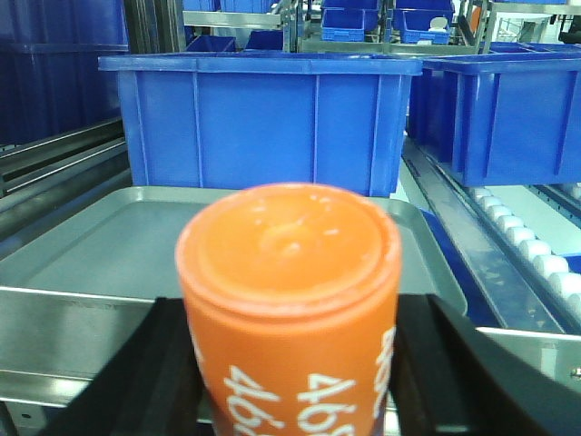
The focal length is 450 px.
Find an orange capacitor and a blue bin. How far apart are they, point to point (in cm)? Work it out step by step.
Orange capacitor: pixel (290, 272), depth ≈ 8.0 cm
Blue bin: pixel (264, 117), depth ≈ 51.4 cm
Gap across the image ≈ 11.5 cm
Depth gap = 51.4 − 8.0 = 43.4 cm
Total distance = √(gap across the image² + depth gap²) = √(11.5² + 43.4²) = 44.9 cm
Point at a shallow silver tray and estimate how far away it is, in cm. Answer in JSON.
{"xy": [100, 245], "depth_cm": 42.5}
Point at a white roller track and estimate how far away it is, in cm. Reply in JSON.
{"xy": [536, 254], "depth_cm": 44.7}
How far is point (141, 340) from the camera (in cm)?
9.3
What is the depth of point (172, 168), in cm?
54.5
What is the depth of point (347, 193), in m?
0.101
